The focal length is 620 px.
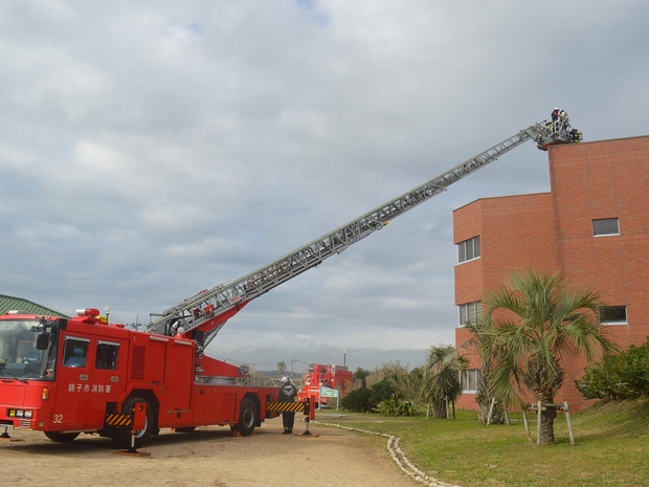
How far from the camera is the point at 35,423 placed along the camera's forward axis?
1132 centimetres

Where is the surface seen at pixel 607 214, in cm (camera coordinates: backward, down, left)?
(-2558, -121, -1174)

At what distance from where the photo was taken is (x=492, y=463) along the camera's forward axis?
1114 cm

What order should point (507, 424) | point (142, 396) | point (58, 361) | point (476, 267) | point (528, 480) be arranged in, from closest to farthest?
point (528, 480)
point (58, 361)
point (142, 396)
point (507, 424)
point (476, 267)

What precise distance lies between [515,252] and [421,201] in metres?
7.95

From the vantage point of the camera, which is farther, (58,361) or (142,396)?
(142,396)

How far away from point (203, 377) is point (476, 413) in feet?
55.3

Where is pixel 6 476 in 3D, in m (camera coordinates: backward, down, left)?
(-9.07, 3.43, 4.69)

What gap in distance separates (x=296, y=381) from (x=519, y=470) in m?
36.4

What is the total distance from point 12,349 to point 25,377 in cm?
81

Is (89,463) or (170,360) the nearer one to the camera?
(89,463)

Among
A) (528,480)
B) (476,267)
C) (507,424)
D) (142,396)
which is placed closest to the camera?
(528,480)

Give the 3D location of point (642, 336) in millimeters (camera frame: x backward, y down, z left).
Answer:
(-24393, 3684, -12557)

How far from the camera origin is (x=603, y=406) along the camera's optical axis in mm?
19749

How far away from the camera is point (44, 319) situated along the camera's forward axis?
11.9 meters

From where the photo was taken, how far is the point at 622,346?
24639mm

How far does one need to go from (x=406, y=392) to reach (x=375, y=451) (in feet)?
53.7

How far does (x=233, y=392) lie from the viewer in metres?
17.2

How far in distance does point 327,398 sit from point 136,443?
1078 inches

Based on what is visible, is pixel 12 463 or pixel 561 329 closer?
pixel 12 463

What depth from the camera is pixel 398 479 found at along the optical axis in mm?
10655

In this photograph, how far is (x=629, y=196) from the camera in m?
25.3

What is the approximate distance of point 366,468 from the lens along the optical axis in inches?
466
